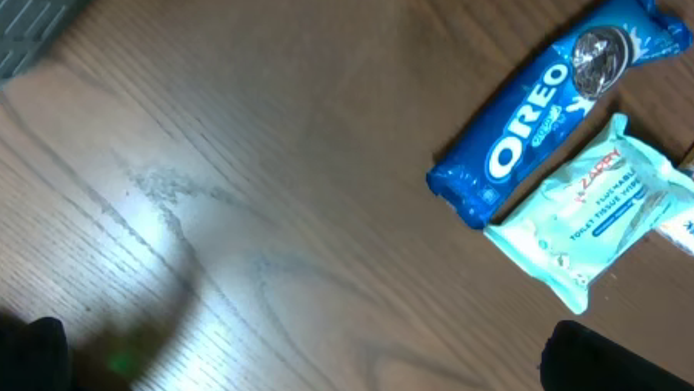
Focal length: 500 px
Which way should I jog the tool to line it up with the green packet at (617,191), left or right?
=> right
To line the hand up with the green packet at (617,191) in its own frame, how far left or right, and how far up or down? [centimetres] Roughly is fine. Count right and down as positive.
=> [21, 8]
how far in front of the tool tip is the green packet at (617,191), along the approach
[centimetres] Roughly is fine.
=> 21
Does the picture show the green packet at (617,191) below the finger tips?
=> no
